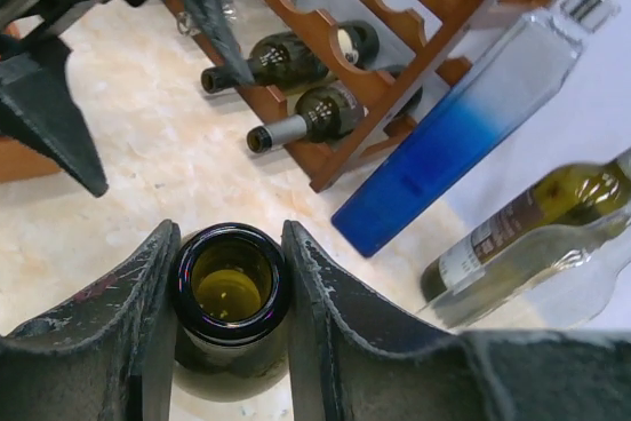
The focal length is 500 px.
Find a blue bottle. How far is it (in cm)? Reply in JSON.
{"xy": [519, 73], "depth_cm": 38.4}
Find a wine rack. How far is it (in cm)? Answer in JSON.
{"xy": [474, 2], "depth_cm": 40.6}
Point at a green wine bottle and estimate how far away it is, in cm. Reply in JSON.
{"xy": [286, 68], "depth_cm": 61.5}
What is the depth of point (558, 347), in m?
0.03
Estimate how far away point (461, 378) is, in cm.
3.2
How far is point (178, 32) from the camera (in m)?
0.65
